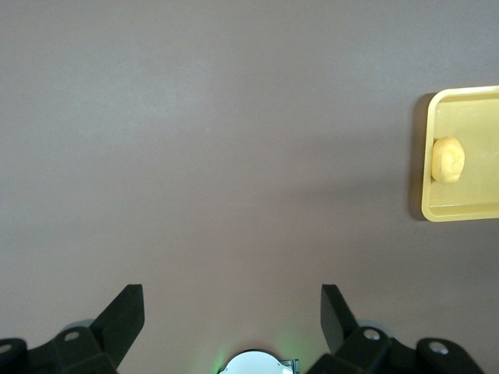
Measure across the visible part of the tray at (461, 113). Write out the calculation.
True size ≈ 26.3 cm
Edge pixels: (460, 88), (460, 220)
Size in the image = 220 - 88 = 132 px
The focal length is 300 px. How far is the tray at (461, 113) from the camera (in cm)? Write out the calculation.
Depth = focal length * true size / size in the image = 300 * 26.3 / 132 = 59.8 cm
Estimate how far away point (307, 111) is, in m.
0.59
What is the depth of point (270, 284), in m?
0.68
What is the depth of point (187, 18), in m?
0.55
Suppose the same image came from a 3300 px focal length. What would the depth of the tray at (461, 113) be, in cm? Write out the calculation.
Depth = focal length * true size / size in the image = 3300 * 26.3 / 132 = 657.5 cm
